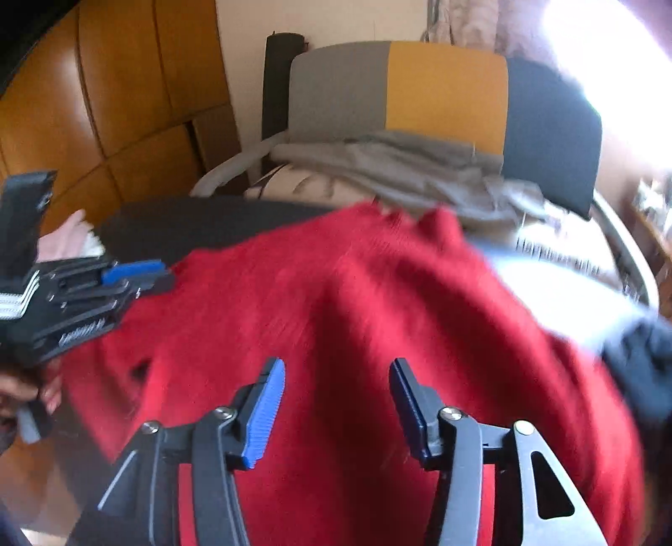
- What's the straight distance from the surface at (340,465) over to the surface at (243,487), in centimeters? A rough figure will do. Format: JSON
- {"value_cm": 7}
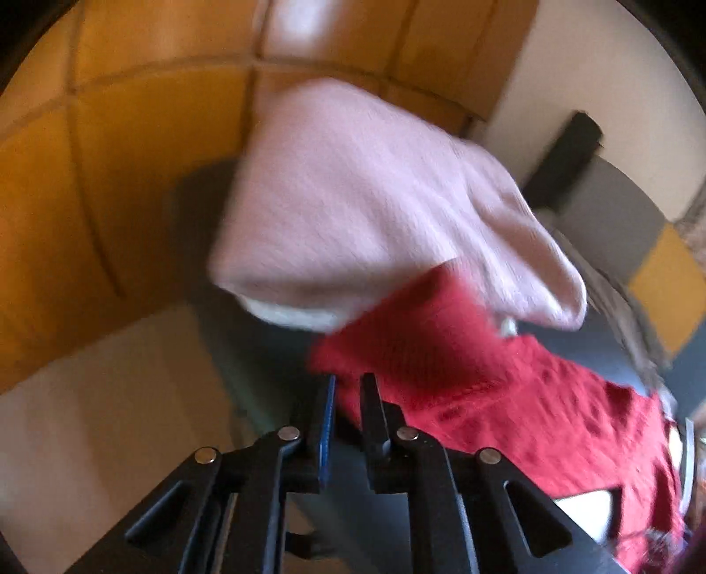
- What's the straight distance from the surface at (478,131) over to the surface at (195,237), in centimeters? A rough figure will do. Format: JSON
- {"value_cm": 126}
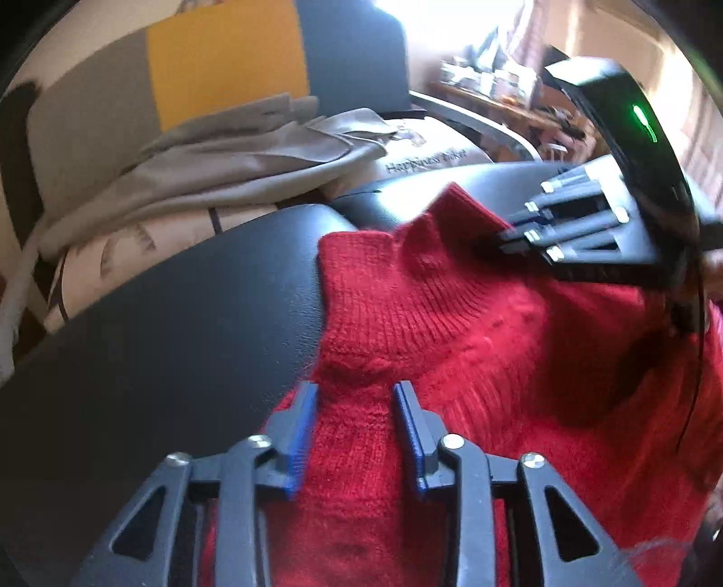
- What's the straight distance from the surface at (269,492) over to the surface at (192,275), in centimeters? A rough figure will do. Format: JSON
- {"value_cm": 18}
